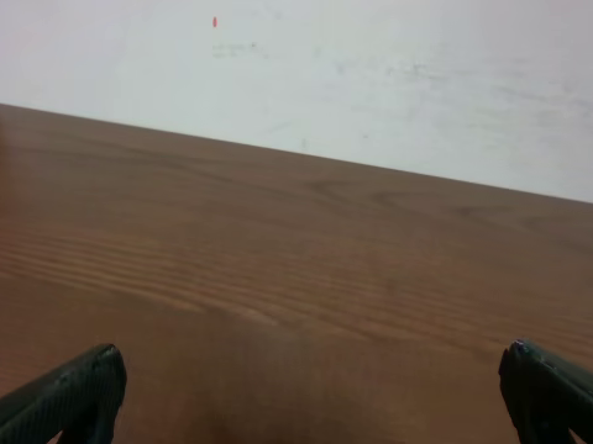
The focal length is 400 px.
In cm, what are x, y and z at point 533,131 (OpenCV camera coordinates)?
(33.1, -12.7, 54.5)

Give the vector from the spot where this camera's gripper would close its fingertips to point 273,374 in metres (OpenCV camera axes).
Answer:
(-0.019, 0.073, 0.186)

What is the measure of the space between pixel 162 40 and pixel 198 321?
421mm

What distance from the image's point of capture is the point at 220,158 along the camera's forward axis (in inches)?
22.37

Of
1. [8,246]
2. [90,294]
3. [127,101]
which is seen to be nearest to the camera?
[90,294]

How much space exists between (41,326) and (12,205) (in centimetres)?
18.4

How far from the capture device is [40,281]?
1.088 feet

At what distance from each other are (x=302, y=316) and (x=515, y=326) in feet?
0.634

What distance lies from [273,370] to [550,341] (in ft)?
0.798

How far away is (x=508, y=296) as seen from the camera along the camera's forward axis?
1.256ft

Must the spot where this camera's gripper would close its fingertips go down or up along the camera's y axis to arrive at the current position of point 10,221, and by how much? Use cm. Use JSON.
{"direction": "up", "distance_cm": 3.4}

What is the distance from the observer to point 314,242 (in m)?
0.422

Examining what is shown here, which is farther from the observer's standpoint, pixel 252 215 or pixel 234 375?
pixel 252 215

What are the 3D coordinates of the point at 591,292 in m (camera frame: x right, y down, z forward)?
(0.308, 0.074, 0.402)

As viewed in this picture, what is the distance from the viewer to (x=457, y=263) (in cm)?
41.9

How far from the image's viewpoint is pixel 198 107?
0.598 meters

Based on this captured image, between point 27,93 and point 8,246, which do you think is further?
point 27,93

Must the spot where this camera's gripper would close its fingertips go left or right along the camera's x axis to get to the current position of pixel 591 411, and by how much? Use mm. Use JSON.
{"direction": "right", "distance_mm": 46}

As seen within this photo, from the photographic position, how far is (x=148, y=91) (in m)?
0.596

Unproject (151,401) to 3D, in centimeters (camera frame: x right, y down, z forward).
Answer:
(-9.1, 11.4, 25.6)

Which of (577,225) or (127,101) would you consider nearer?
(577,225)

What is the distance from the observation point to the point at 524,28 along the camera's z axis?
48.4cm

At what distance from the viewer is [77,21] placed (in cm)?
56.0

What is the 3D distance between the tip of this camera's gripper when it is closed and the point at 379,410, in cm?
20.2

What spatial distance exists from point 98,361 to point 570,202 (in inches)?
26.67

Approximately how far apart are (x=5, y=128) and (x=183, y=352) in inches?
18.87

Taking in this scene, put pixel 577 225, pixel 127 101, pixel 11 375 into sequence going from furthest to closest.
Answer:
1. pixel 127 101
2. pixel 577 225
3. pixel 11 375
